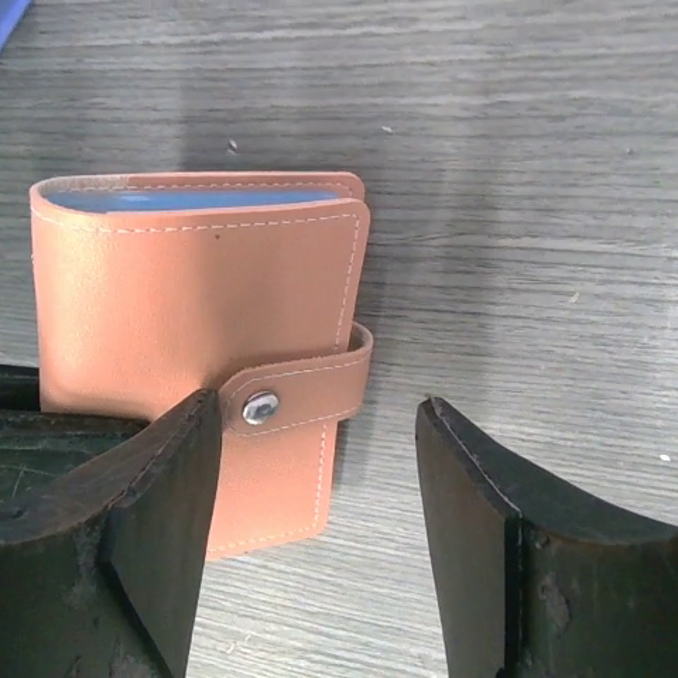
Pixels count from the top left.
Input: The small metal snap stud located at <263, 401> to the right of the gripper? Yes or no?
Output: no
Input: In the wrist camera's frame, what's the left/right, up/down and forward/back translation from the small metal snap stud located at <263, 401> to the strap located at <317, 384>?
Output: 1.2 centimeters right, then 0.4 centimeters up, then 0.6 centimeters forward
